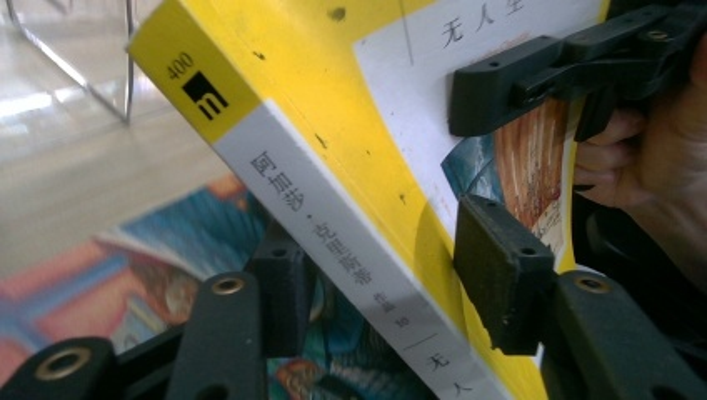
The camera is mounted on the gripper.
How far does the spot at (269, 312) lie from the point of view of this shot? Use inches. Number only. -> 2.9
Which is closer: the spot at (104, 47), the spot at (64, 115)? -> spot at (64, 115)
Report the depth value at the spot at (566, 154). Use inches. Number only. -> 7.2
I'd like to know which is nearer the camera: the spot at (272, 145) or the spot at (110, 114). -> spot at (272, 145)
